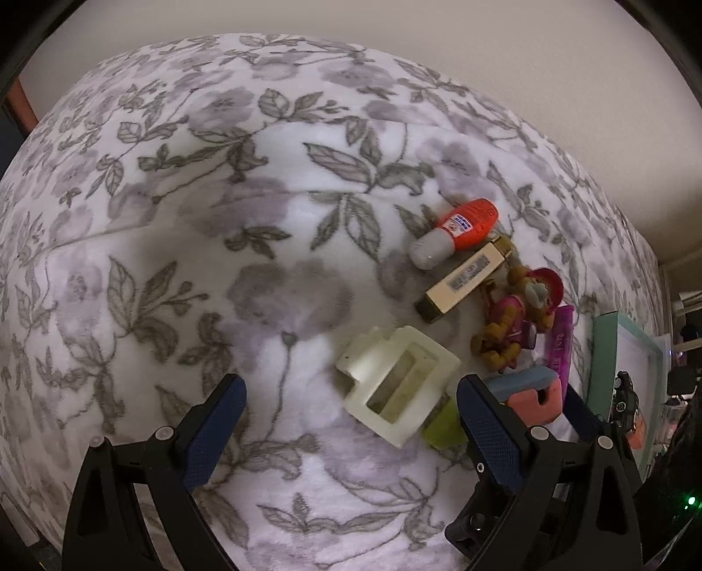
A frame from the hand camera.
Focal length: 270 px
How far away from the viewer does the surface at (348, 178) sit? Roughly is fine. ~6 inches
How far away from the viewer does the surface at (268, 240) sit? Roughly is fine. ~6 inches
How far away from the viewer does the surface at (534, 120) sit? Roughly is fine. ~9 inches
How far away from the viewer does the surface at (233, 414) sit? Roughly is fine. ~4 inches
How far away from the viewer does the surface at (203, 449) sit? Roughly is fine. ~3 inches
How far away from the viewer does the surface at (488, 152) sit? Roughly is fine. ~8 inches
